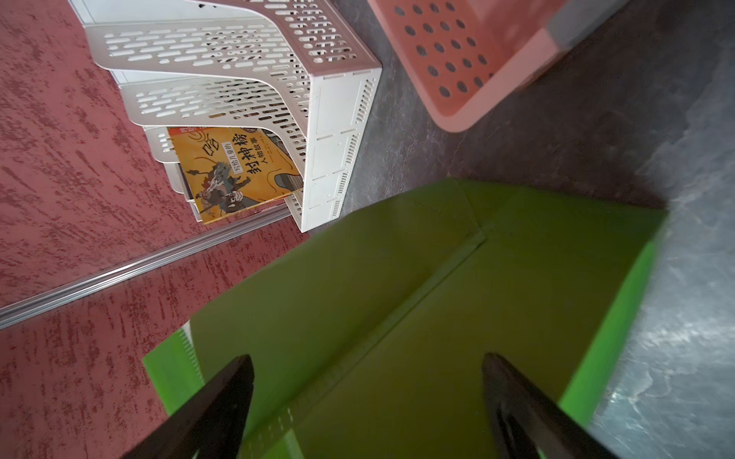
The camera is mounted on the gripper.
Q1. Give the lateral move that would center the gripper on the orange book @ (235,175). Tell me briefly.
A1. Just about 19.6 centimeters left.

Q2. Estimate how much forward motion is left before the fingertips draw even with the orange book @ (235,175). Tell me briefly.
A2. Approximately 31.4 centimeters.

